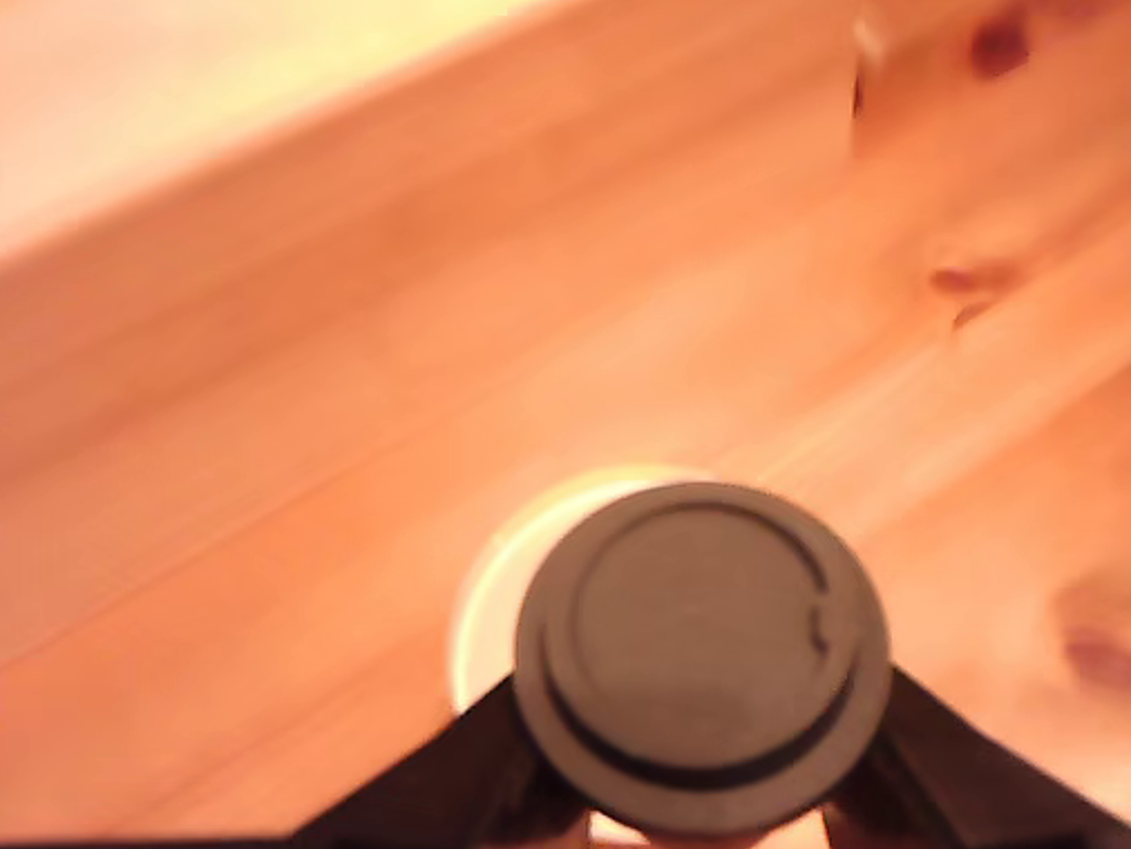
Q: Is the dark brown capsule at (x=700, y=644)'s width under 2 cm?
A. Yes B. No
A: B
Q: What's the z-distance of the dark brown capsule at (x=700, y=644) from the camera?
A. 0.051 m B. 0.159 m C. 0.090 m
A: C
